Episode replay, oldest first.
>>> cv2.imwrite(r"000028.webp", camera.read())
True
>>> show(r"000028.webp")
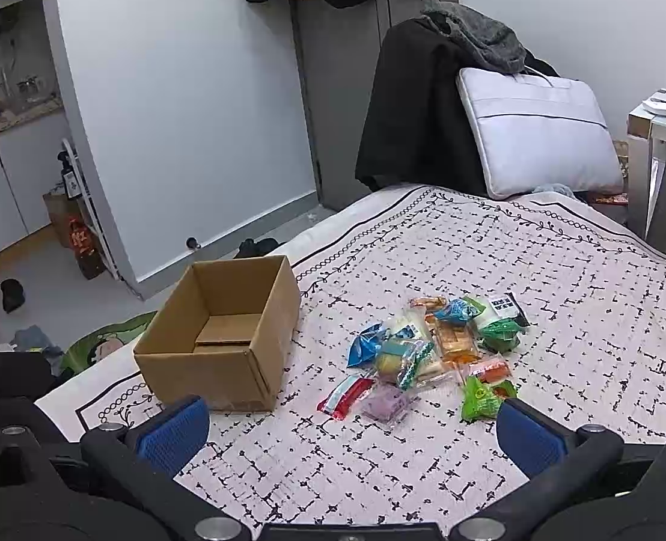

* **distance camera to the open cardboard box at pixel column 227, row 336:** 2.0 feet.
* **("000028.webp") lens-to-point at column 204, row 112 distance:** 5.1 feet.
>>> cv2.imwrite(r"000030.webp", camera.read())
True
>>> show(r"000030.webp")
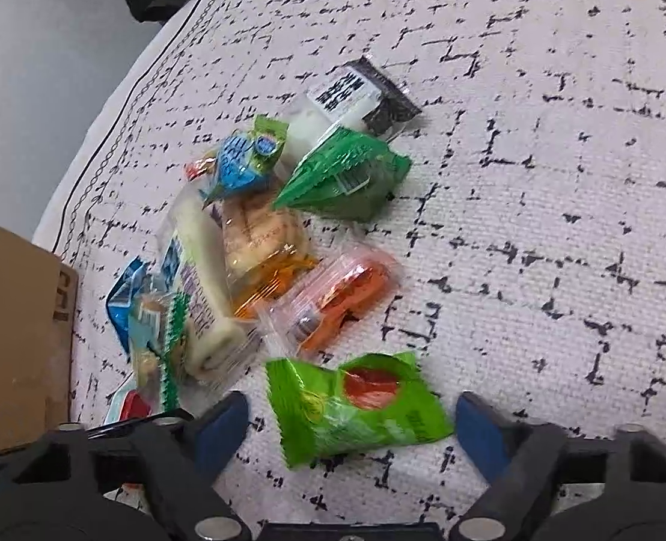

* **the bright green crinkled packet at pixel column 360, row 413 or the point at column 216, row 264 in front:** The bright green crinkled packet at pixel column 360, row 413.
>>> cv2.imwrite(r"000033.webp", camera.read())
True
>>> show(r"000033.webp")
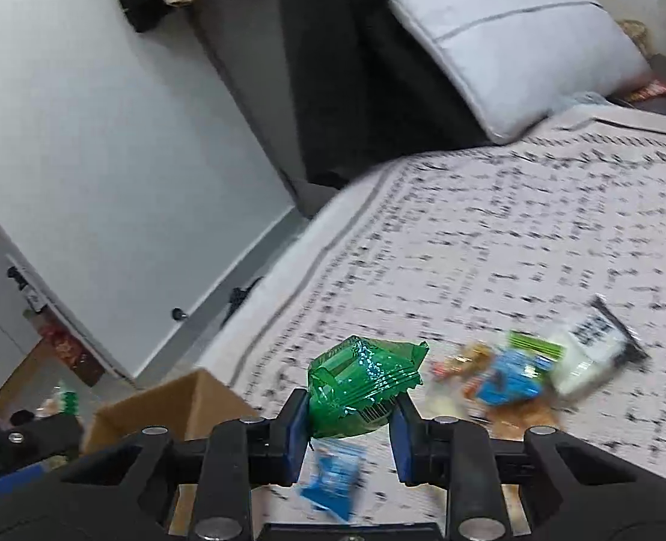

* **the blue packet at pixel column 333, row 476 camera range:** 1.0 feet.
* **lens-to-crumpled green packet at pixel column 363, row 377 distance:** 0.4 feet.
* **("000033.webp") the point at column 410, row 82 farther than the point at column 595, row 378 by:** 1.0 feet.
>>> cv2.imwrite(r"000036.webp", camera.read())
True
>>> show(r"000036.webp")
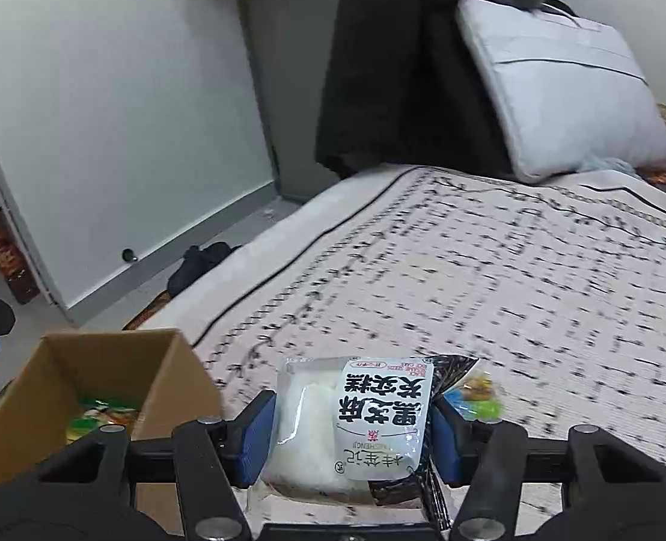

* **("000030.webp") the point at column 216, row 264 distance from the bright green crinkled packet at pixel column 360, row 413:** 0.4 feet.
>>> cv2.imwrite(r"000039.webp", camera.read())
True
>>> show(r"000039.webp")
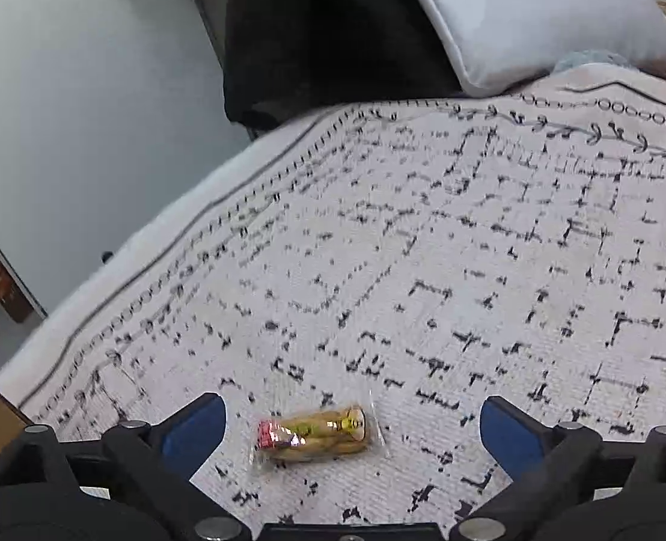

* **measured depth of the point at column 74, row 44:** 3.3 feet.
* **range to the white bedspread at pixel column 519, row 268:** 0.7 feet.
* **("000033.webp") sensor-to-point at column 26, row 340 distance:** 6.7 feet.
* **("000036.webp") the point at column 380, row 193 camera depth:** 1.9 feet.
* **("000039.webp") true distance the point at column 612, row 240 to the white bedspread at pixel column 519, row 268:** 0.2 feet.
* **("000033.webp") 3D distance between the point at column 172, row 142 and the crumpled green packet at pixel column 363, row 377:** 4.8 feet.
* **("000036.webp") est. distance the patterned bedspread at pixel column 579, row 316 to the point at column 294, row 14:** 4.1 feet.
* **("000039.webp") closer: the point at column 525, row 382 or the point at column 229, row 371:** The point at column 525, row 382.
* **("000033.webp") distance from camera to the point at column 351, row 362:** 0.4 feet.
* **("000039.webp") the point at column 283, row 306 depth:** 0.9 feet.
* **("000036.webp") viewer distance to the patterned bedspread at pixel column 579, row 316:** 1.1 feet.
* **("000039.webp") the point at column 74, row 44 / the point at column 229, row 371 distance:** 4.1 feet.
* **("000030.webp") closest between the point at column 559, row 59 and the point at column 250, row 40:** The point at column 559, row 59.
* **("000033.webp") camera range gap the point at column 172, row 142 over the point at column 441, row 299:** 3.3 feet.
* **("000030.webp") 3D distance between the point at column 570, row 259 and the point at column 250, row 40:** 1.1 feet.
